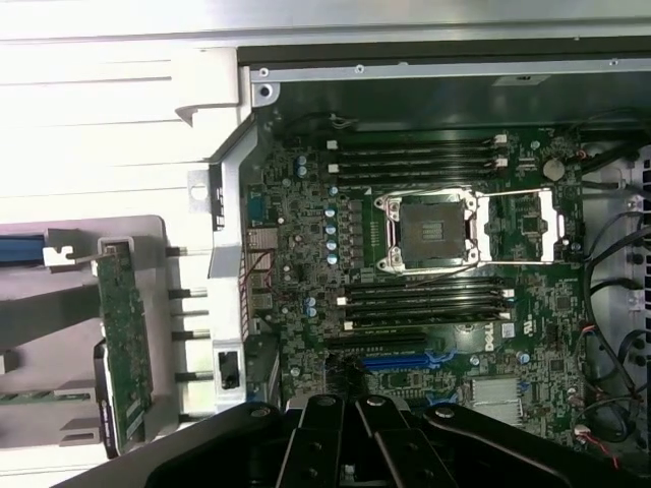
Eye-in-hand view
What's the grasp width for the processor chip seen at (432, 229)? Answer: 5.8 cm
